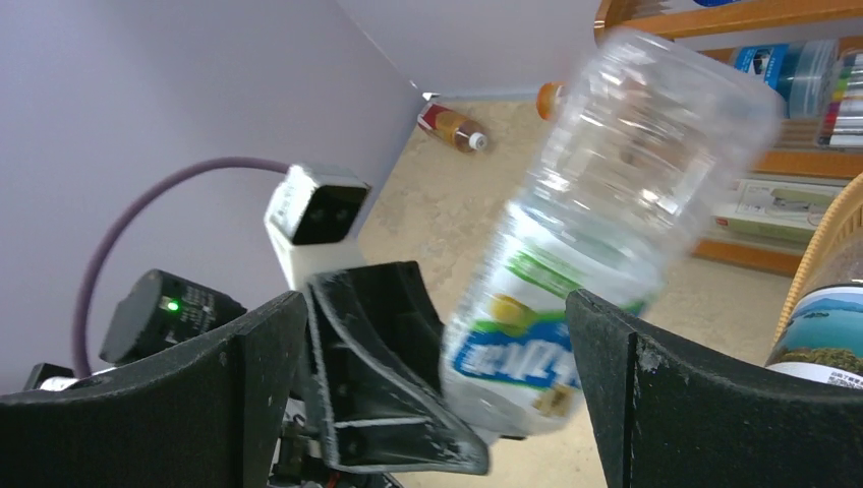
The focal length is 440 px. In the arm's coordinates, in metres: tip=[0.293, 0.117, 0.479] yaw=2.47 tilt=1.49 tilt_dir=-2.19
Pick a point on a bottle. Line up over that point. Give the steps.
Bottle: pixel (667, 124)
Going straight down, the gripper lands at: (473, 320)
Offset right in the picture ≈ 0.083 m
Offset up in the picture ≈ 0.039 m
Picture right, in the arm's axes = (cos(yaw), sin(yaw)) = (cos(2.47), sin(2.47)) = (-0.783, 0.622)
Picture up, in the arm's axes = (-sin(yaw), cos(yaw)) = (-0.622, -0.783)
Move = offset right * picture right + offset up * picture up = 0.083 * (-0.783, 0.622) + 0.039 * (-0.622, -0.783) = (-0.089, 0.021) m
Goal = tip + move = (0.293, 0.117) + (-0.089, 0.021) = (0.204, 0.138) m
Length of the move = sqrt((-0.089)^2 + 0.021^2) = 0.091 m
Already lined up (within 0.02 m)? 0.091 >= 0.02, so no
